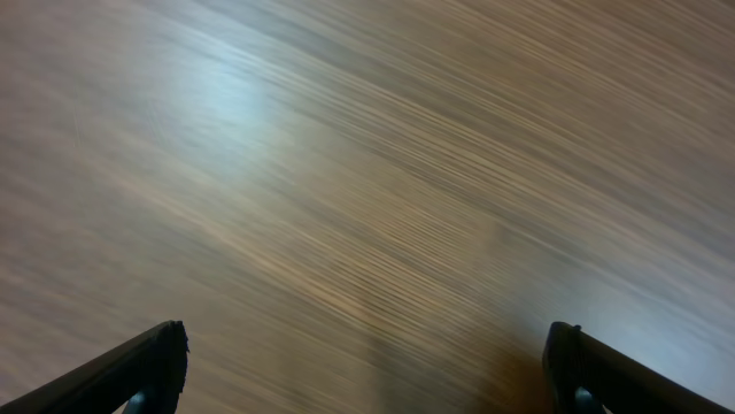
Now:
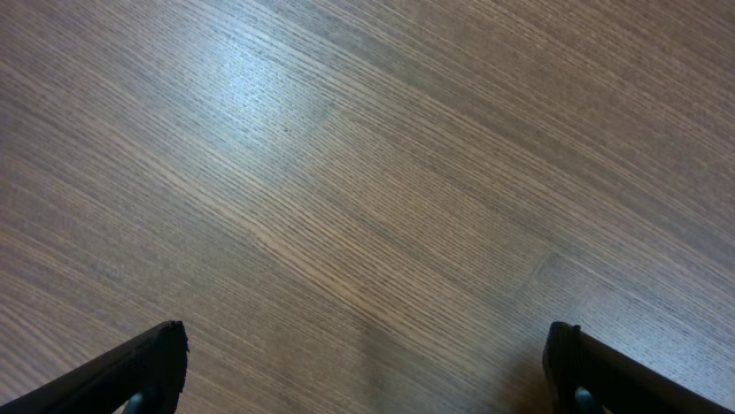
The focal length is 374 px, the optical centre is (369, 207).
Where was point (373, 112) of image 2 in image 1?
[347, 119]
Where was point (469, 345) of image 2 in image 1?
[461, 345]
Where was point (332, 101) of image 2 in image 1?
[305, 112]
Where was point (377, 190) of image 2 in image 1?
[356, 195]
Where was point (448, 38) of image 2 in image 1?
[414, 42]
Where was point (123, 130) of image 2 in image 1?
[105, 157]
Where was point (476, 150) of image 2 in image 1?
[451, 148]
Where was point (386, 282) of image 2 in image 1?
[372, 287]
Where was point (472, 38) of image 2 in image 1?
[438, 40]
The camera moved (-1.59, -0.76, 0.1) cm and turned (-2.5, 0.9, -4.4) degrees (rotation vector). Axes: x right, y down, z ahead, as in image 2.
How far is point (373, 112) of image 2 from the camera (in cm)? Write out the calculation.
In image 1: (347, 119)
Lens distortion: small
With the camera's turn undone = (347, 119) rotated by (2.5, -0.9, 4.4) degrees = (348, 100)
Parallax in x = 348 - 373 = -25 px
Pixels from centre = 348 - 369 = -21 px
Depth = (focal length · move right - pixels from centre · move ahead) / parallax = (374 · (-1.59) - (-21) · 0.1) / (-25) = (-594.66 - (-2.1)) / (-25) = -592.56 / (-25) = 23.7 cm
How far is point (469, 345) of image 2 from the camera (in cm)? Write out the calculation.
In image 1: (461, 345)
Lens distortion: small
With the camera's turn undone = (461, 345) rotated by (2.5, -0.9, 4.4) degrees = (443, 333)
Parallax in x = 443 - 469 = -26 px
Pixels from centre = 443 - 369 = 74 px
Depth = (focal length · move right - pixels from centre · move ahead) / parallax = (374 · (-1.59) - 74 · 0.1) / (-26) = (-594.66 - 7.4) / (-26) = -602.06 / (-26) = 23.2 cm
